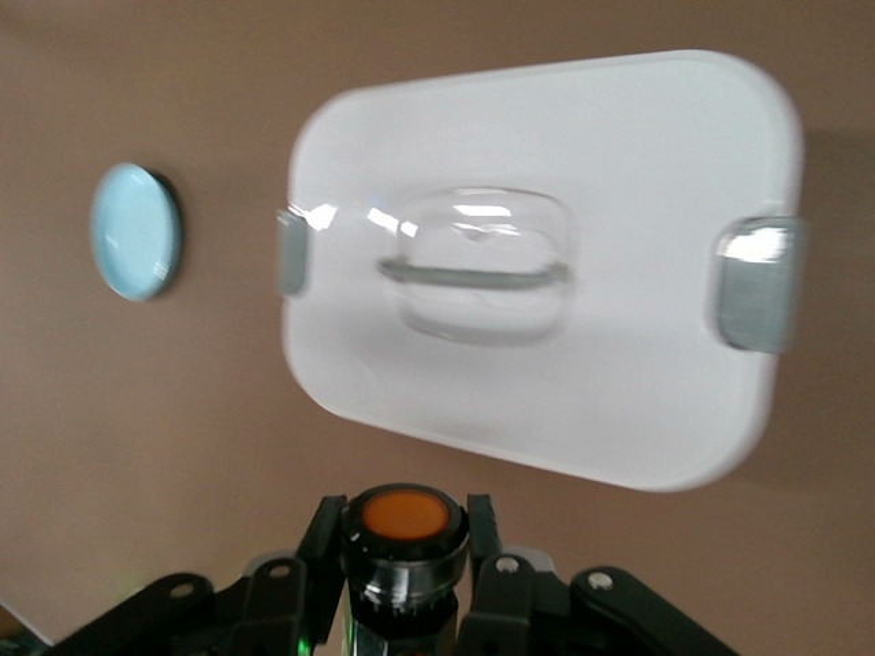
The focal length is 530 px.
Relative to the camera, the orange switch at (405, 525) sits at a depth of 14.3 cm.
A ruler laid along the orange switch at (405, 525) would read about 2.4 cm.
